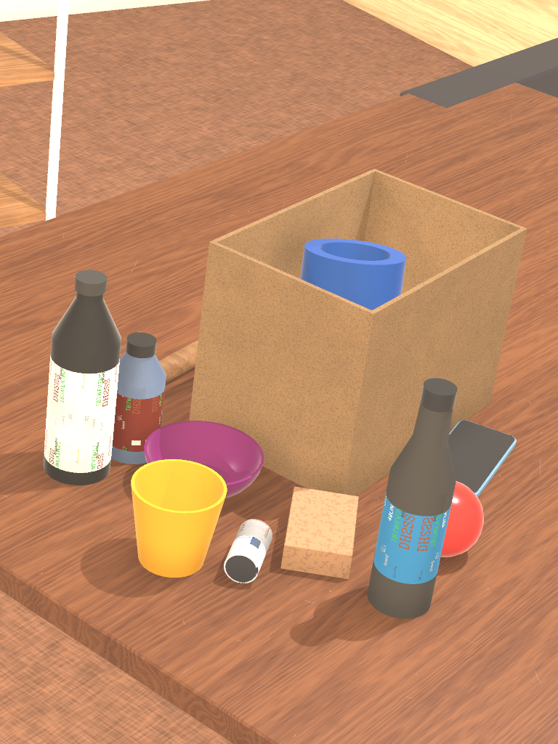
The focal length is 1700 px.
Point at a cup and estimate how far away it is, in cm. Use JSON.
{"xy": [171, 530], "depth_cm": 154.4}
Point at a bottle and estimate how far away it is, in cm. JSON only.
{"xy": [415, 511], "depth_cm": 151.2}
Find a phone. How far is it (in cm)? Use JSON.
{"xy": [477, 453], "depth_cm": 182.5}
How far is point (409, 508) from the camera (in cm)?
151.3
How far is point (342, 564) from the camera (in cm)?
160.4
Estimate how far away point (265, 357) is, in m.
1.714
